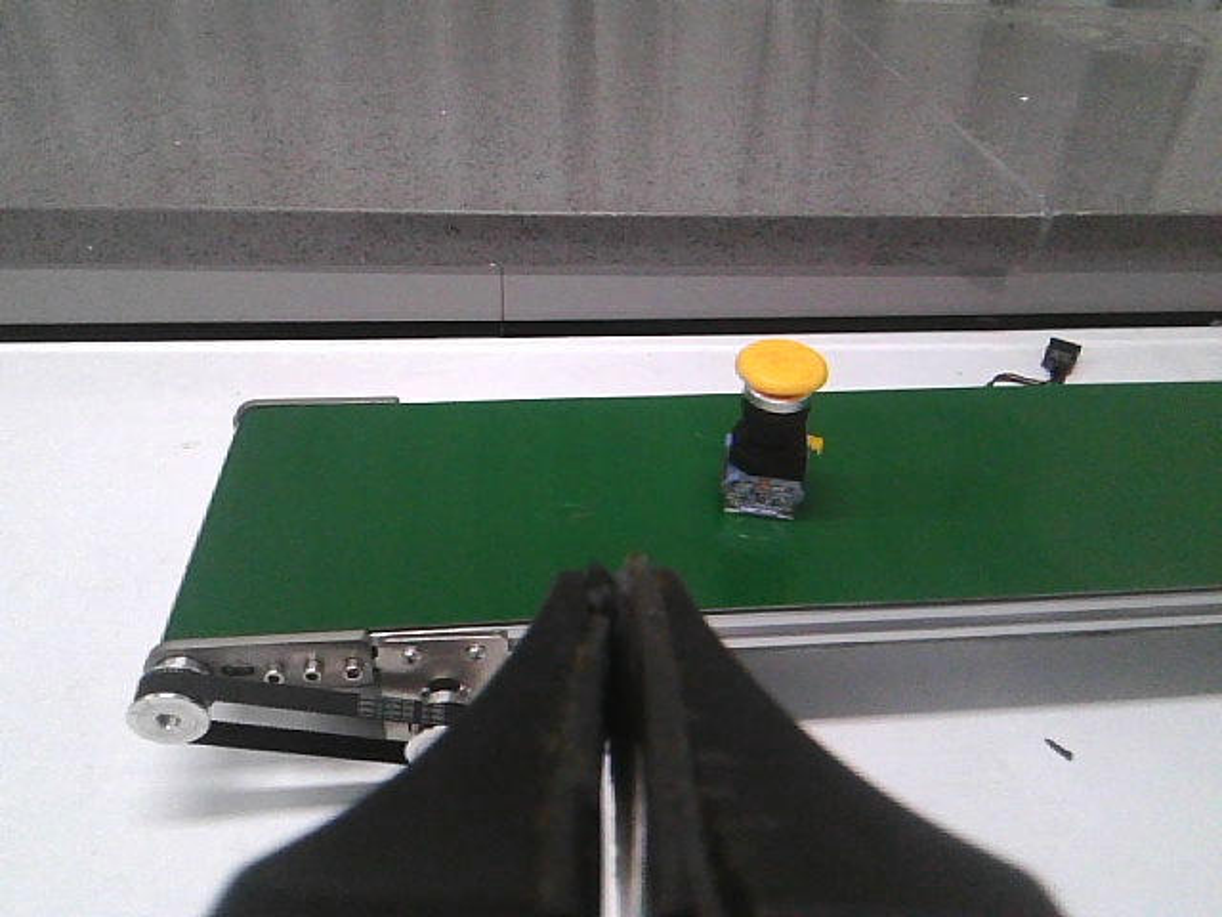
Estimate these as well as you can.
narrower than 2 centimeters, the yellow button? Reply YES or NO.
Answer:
NO
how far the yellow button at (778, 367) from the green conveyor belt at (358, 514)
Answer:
Roughly 19.2 centimeters in a straight line.
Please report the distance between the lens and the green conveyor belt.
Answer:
Looks like 41.0 centimeters.
